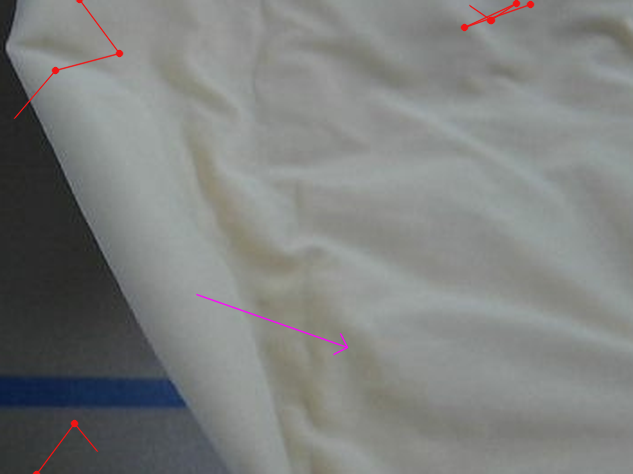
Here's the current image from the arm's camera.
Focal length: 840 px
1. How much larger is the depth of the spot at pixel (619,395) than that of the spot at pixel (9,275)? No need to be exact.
7 cm.
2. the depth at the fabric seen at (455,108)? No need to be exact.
32 cm.
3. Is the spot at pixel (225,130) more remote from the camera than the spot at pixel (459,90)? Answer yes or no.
No.
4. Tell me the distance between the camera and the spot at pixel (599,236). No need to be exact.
34 cm.
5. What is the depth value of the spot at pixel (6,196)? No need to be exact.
25 cm.
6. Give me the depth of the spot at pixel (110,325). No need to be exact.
27 cm.
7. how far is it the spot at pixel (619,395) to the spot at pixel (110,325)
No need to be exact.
19 cm.
